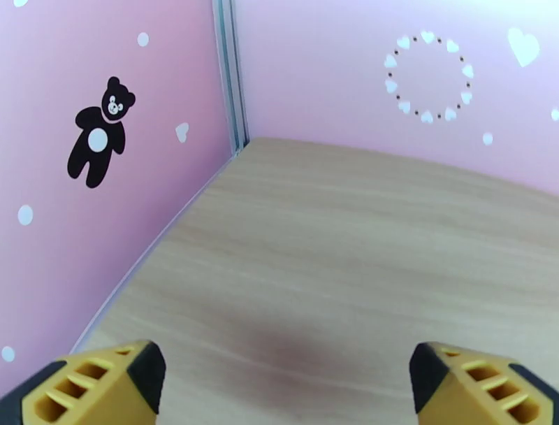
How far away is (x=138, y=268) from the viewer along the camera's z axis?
355 mm

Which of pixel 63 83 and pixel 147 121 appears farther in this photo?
pixel 147 121

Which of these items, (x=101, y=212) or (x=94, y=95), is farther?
(x=101, y=212)

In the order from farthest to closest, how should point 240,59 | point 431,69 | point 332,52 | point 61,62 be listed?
point 240,59
point 332,52
point 431,69
point 61,62

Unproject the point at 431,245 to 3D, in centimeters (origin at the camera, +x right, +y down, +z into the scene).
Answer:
(18.9, 3.3, 33.6)

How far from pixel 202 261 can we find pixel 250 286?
74 mm

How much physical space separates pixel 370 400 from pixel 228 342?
14.5 cm

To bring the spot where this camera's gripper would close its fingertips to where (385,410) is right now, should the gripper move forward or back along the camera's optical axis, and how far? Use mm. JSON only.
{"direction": "forward", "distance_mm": 108}

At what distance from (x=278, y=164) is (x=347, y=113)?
163 millimetres

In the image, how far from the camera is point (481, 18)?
0.298m

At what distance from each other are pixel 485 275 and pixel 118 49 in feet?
1.805

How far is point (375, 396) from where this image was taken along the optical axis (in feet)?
0.689

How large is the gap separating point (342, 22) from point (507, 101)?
32.6 centimetres

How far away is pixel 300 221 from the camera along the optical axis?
389 mm

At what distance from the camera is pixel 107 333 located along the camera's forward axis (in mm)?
268

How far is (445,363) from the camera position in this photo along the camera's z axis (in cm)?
7.1

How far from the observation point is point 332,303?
0.290 meters

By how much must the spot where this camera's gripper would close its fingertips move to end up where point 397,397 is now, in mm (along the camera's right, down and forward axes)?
(99, 108, 115)

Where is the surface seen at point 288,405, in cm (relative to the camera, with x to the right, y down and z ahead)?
(0.6, 15.9, 21.3)

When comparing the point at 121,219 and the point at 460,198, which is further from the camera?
the point at 460,198

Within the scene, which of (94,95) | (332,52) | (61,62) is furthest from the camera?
(332,52)

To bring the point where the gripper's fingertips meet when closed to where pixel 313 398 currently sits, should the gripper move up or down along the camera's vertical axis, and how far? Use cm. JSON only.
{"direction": "down", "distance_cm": 10.6}

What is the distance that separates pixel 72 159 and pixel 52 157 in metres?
0.031

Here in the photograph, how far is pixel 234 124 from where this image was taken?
0.585m

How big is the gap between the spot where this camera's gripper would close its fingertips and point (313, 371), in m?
0.172

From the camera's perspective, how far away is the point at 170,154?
44.7cm

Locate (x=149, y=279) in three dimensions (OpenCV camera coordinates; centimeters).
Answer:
(-16.2, 7.4, 32.9)
